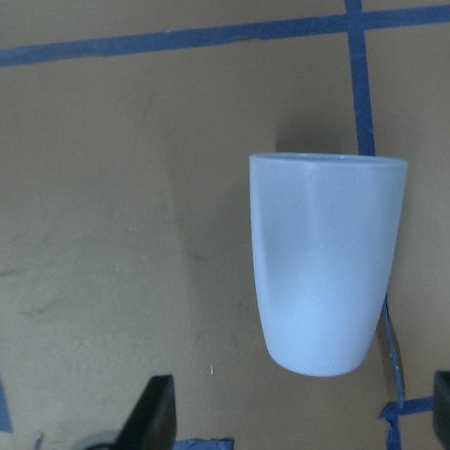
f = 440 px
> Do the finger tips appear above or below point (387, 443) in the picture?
above
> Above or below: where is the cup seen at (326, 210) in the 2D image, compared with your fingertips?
above
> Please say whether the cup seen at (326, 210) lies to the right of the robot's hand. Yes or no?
yes
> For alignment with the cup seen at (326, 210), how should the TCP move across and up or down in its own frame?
right 0.013 m, up 0.061 m
